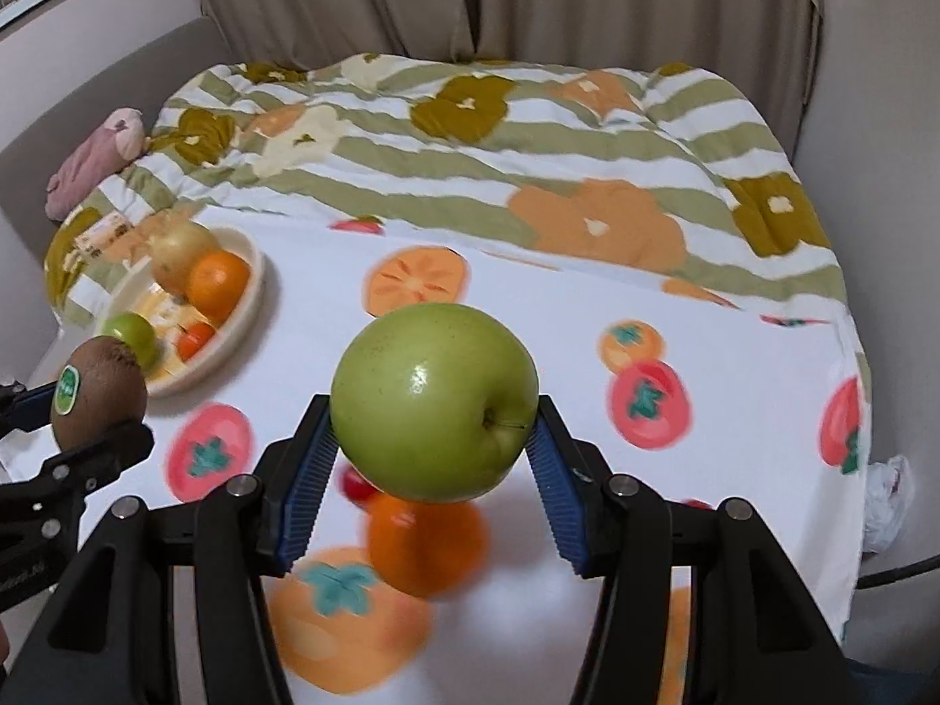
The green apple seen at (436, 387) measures 5.1 cm across.
